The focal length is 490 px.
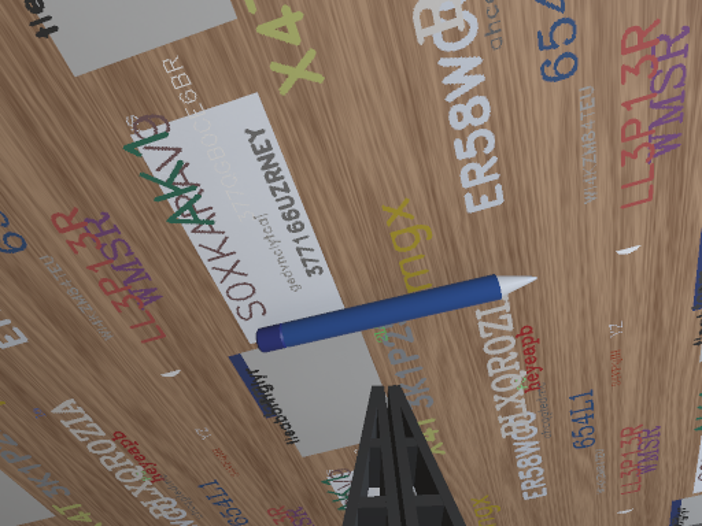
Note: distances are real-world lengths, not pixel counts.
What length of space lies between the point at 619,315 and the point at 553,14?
13.2 cm

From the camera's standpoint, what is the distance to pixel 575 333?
0.716ft

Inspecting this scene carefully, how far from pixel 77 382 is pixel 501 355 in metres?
0.192

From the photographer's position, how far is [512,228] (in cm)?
18.6

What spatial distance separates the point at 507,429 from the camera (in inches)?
9.94

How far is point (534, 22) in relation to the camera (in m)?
0.147

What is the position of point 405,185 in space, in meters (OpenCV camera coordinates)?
(0.019, -0.028, 0.175)

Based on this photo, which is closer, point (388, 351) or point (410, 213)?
point (410, 213)

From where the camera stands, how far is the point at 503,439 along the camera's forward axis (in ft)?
0.842

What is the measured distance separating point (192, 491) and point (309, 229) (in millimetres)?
177

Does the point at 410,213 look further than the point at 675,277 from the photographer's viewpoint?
No

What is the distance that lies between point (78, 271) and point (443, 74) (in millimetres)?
152

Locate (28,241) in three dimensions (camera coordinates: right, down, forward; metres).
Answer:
(-0.119, -0.008, 0.179)

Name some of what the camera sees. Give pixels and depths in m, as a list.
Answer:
- pen [388, 311]: 0.194 m

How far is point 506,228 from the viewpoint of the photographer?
0.186m

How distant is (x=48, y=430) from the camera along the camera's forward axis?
0.772ft

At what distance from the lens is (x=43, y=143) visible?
16.0 cm

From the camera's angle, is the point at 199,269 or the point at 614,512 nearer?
the point at 199,269
